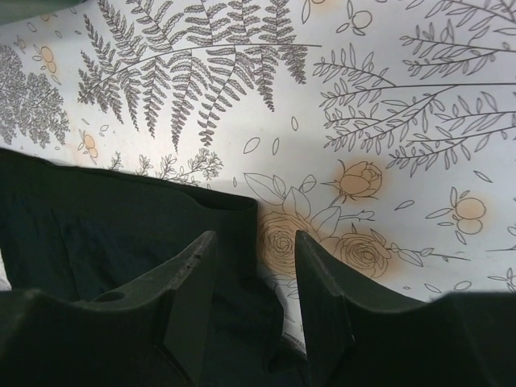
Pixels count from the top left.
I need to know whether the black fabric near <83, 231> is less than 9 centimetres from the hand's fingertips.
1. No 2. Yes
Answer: 1.
